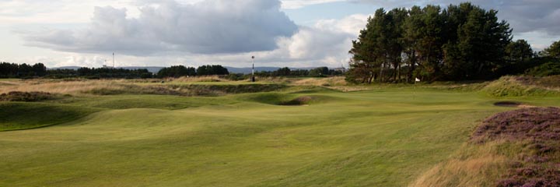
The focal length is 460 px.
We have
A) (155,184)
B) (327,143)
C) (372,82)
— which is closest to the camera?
(155,184)

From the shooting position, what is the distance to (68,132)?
67.9 ft

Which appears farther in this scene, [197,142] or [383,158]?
[197,142]

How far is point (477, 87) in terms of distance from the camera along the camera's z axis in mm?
55906

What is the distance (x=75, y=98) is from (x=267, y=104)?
51.6 feet

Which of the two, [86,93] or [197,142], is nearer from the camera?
[197,142]

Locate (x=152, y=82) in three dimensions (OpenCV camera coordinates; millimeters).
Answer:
(-20776, -1843, 75312)

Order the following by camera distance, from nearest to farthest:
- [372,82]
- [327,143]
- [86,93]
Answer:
[327,143] < [86,93] < [372,82]

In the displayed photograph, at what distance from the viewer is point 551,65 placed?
60.9m

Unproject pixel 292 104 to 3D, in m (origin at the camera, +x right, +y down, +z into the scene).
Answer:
(1.18, 1.04, 42.34)

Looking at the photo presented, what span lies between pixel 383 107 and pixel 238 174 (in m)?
21.5

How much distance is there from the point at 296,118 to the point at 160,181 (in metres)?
13.9

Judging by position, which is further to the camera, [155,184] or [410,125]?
[410,125]

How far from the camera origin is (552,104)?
32.1 metres

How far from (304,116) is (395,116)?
4.89 m

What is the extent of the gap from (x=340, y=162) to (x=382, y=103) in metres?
26.1

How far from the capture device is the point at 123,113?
27.0m

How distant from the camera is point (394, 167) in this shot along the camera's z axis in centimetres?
1061

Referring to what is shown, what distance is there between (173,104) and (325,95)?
1601cm

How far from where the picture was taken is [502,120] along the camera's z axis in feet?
49.1

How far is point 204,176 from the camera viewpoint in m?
11.7

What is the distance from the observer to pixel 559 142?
1053cm

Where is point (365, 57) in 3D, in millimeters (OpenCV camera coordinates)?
(14457, -6139, 78250)
